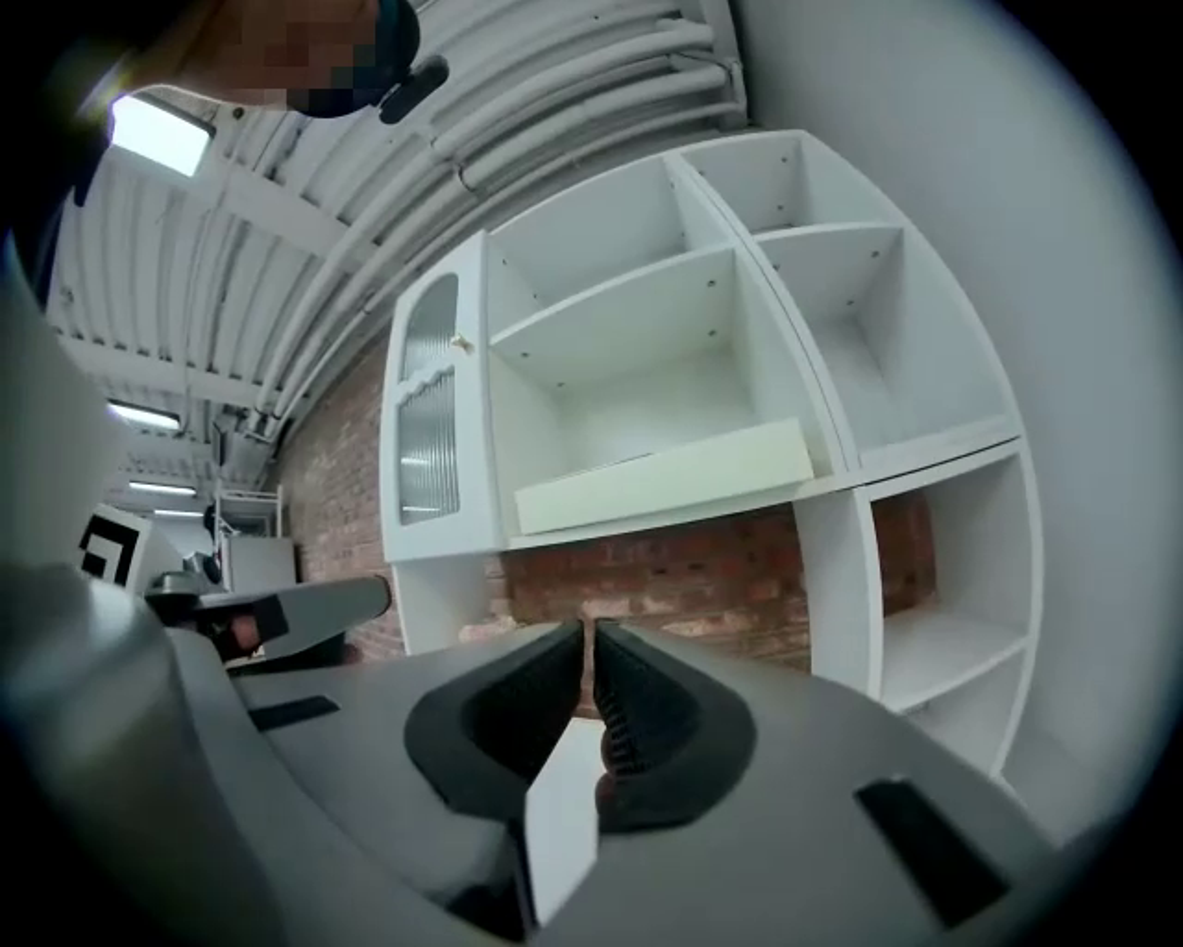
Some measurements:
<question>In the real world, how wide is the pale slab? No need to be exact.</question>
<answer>2 inches</answer>
